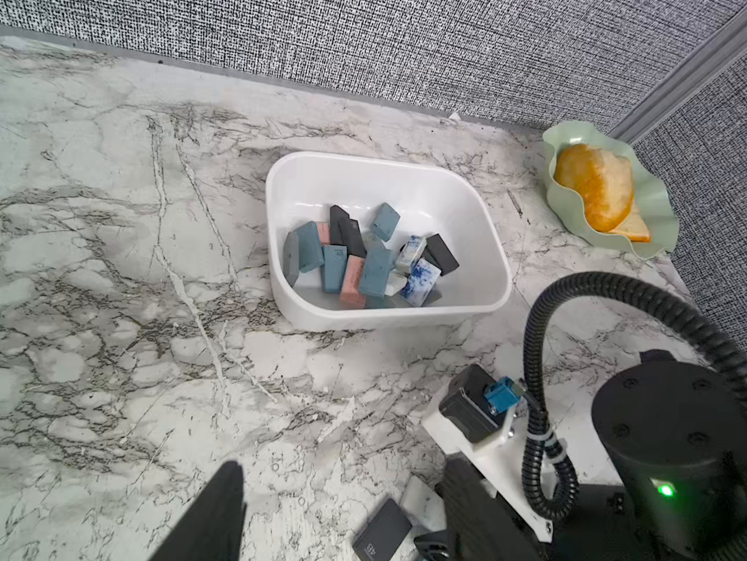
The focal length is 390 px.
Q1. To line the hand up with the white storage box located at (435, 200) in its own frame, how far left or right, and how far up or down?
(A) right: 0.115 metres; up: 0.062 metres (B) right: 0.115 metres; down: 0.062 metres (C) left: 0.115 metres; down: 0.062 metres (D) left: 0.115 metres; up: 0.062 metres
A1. (B)

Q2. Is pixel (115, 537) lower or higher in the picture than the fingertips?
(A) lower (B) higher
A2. (A)

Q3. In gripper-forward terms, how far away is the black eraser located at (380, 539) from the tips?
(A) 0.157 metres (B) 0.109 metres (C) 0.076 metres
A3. (B)

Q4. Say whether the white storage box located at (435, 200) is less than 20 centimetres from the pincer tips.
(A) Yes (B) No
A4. (B)

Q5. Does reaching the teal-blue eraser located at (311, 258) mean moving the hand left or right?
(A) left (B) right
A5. (A)

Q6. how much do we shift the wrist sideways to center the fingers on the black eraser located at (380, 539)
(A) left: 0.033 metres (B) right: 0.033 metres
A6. (B)

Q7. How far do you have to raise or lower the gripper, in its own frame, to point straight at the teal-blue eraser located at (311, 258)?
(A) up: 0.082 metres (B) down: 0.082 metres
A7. (B)

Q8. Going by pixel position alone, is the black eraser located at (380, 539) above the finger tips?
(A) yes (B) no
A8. (B)

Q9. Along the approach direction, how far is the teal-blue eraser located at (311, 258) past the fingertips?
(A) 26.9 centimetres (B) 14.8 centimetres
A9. (A)

